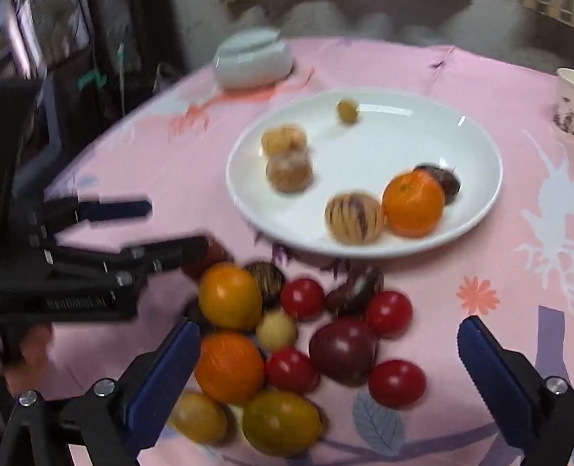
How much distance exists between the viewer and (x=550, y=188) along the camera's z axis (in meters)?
0.23

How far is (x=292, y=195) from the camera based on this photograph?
284mm

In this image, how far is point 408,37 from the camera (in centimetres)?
85.6

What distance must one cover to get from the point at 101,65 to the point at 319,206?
1866mm

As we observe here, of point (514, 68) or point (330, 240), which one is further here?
point (514, 68)

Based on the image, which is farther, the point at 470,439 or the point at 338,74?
the point at 338,74

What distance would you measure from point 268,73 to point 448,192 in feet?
1.19

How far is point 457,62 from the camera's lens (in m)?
0.43

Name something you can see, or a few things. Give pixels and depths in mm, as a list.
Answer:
- dark plum-coloured fruit (344, 349): 158 mm

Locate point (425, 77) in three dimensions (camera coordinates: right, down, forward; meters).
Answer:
(0.205, -0.243, 0.409)

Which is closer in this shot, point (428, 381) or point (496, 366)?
point (496, 366)

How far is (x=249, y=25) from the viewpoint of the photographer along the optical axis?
111.8 cm

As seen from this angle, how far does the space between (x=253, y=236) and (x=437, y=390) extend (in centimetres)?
18.6

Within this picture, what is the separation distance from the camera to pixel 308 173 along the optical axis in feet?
0.90

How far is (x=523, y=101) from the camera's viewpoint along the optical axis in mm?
335

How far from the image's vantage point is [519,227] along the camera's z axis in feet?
0.71

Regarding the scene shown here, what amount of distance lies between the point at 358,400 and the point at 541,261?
17.9cm

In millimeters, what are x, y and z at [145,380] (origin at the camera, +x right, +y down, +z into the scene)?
(-41, 41, 76)
